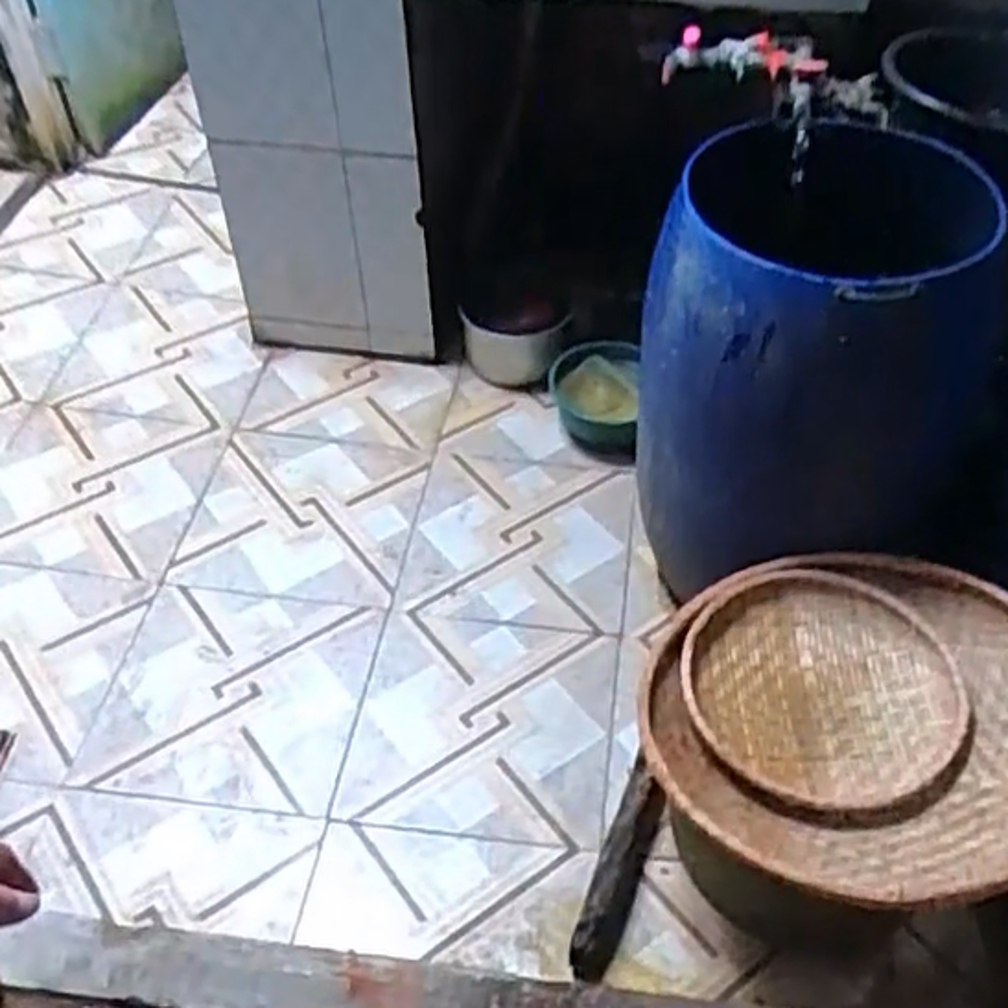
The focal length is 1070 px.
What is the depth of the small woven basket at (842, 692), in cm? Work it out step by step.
Opposite edges: (680, 694), (970, 694)
Physical size ≈ 39.4 cm
Size in the image = 970 - 680 = 290 px
Depth = focal length · physical size / size in the image = 1070 · 39.4 / 290 = 145.4 cm
